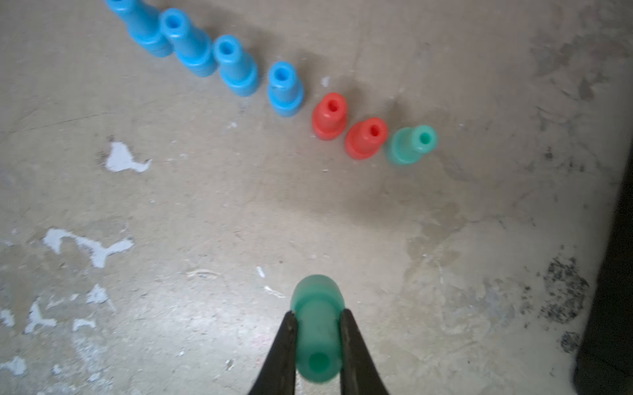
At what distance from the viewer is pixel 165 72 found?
0.17 m

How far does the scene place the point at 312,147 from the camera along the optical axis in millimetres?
178

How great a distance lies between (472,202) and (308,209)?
14.1 cm

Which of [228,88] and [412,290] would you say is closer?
[228,88]

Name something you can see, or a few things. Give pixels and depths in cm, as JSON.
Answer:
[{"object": "green stamp", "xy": [316, 328], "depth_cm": 8.0}]

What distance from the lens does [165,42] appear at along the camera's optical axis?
0.16 meters

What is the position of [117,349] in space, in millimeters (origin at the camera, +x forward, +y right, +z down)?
(169, -151, 109)

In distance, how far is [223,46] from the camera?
13.5 cm

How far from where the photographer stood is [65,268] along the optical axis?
0.541ft

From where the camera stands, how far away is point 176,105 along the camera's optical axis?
169mm

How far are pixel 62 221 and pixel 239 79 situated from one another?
16.4cm

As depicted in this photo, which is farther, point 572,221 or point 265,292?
point 572,221

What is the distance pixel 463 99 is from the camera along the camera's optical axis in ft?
0.62

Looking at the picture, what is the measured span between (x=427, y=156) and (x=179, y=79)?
0.20 metres

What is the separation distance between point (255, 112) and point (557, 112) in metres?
0.26

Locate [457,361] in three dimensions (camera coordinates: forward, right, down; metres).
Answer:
(0.193, 0.124, 0.134)

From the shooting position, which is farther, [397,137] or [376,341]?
[376,341]

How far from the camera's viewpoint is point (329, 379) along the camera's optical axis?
7.6cm
